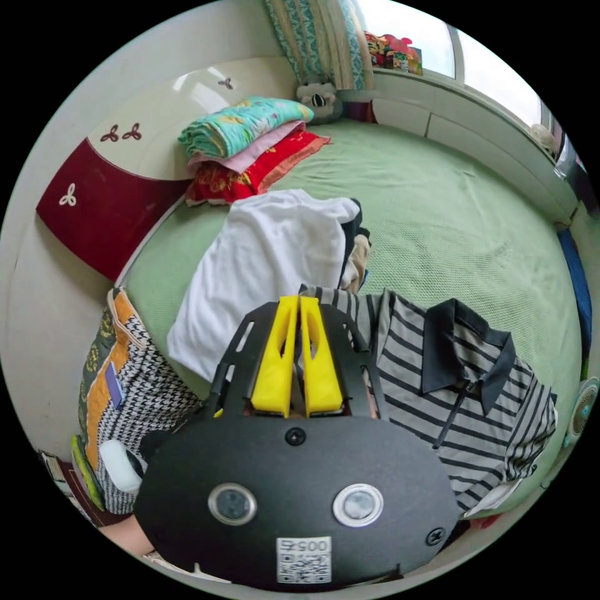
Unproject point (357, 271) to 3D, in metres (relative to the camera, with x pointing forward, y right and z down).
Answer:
(0.280, 0.091, -0.054)

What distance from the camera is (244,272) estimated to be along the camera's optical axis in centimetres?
27.0

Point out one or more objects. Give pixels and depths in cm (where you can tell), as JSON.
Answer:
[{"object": "headboard", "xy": [106, 187]}, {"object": "shirt", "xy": [463, 393]}, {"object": "houndstooth cloth", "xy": [137, 387]}, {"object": "white garment", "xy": [268, 262], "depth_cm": 26.3}]

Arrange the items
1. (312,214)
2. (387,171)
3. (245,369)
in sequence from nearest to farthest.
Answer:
(245,369)
(312,214)
(387,171)

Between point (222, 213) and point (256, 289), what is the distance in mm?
466

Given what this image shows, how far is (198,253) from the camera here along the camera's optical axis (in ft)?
1.586

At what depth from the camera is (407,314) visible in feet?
1.024

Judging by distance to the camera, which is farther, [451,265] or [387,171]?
[387,171]

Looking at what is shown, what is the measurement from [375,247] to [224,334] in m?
0.373

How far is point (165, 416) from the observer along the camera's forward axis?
499 mm

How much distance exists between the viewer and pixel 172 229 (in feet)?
1.829

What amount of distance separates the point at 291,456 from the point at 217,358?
0.262 m

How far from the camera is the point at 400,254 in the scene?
36.9 centimetres

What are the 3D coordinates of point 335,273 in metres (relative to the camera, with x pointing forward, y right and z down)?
(0.243, 0.047, -0.043)

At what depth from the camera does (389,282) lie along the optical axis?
1.141 feet

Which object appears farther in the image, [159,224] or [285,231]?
[159,224]

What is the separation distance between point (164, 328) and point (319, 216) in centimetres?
49.8

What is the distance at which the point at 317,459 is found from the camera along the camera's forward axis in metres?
0.039
